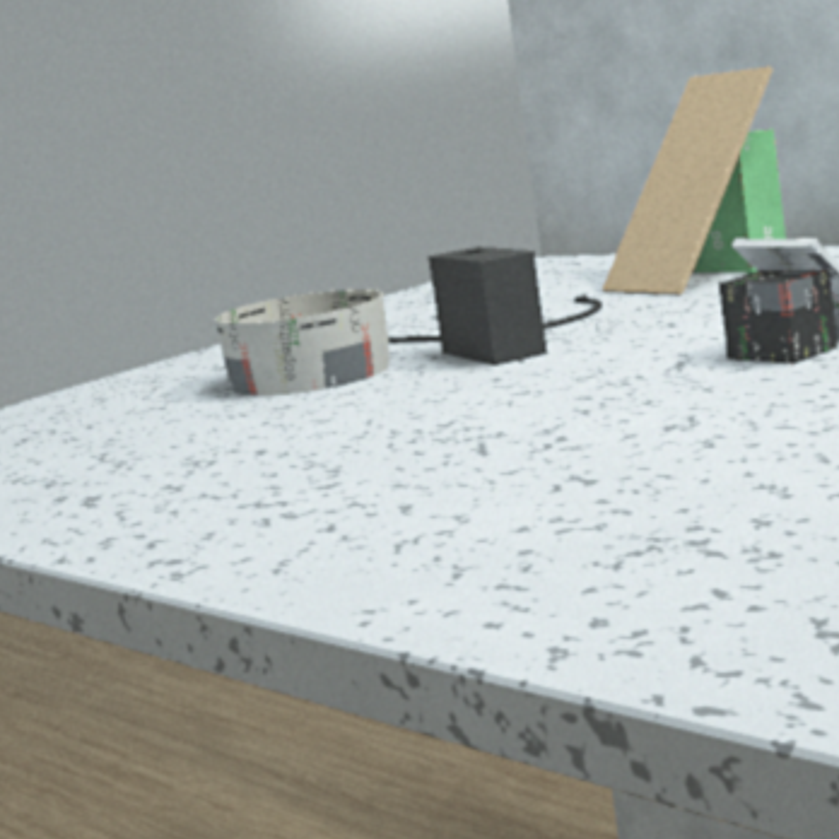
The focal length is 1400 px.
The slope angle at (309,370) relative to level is 85°.
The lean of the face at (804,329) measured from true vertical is 1°.
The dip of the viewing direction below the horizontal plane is 13°.
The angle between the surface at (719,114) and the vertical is 39°.
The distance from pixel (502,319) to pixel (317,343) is 13.1 centimeters.
